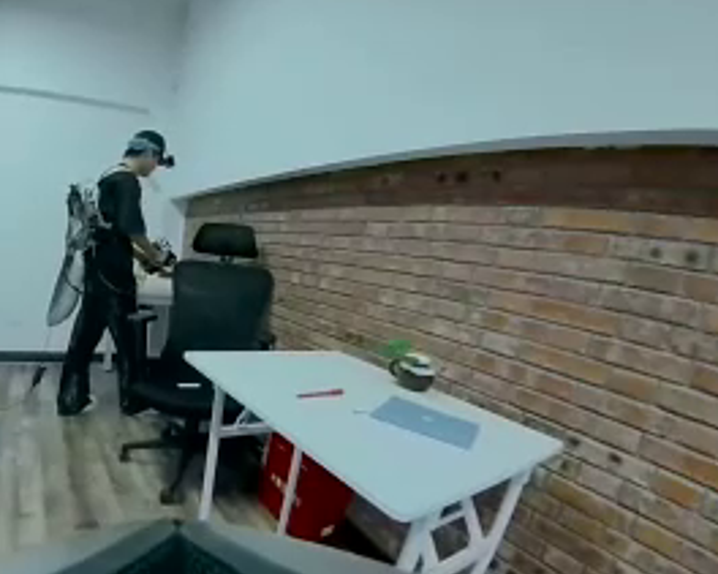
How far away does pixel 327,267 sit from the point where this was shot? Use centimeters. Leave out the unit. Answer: 180.0
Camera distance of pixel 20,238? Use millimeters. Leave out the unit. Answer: 2299
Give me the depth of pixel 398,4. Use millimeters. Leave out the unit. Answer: 1387
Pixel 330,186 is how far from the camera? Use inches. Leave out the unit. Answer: 72.0
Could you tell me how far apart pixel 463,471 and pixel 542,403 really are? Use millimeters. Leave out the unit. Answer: 510
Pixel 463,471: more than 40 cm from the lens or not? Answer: yes
